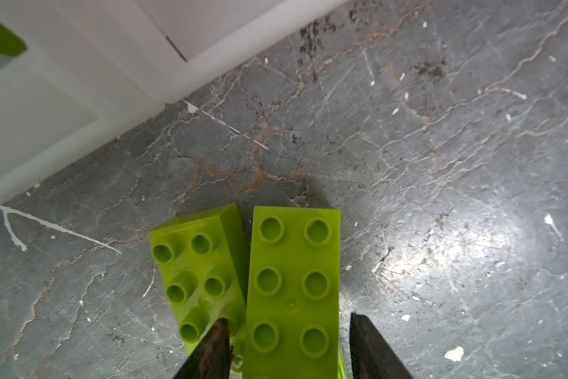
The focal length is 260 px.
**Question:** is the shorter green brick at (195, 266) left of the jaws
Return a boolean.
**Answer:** True

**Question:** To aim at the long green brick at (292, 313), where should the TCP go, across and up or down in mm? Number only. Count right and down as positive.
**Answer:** +1, -15

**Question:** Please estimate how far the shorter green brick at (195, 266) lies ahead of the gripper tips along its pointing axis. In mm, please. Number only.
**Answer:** 15

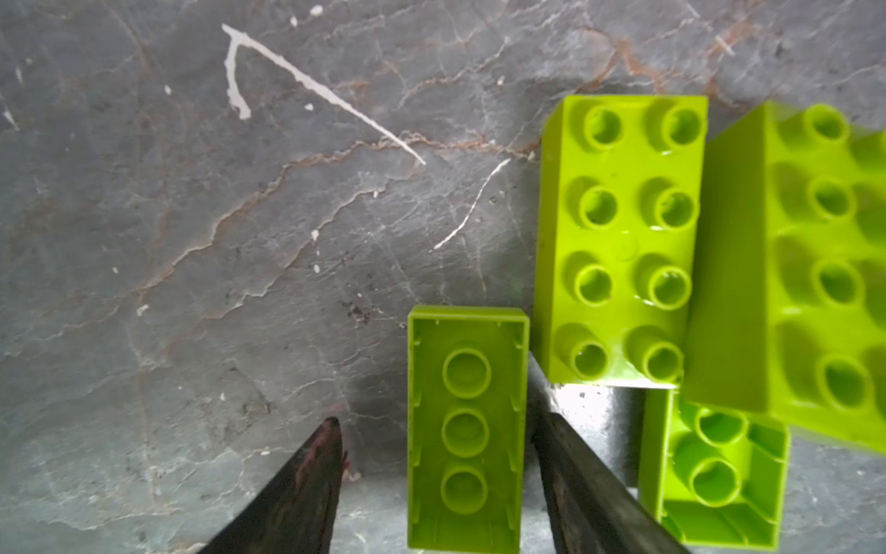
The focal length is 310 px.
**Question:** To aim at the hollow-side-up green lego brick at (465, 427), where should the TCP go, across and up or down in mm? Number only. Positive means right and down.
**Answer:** +7, -11

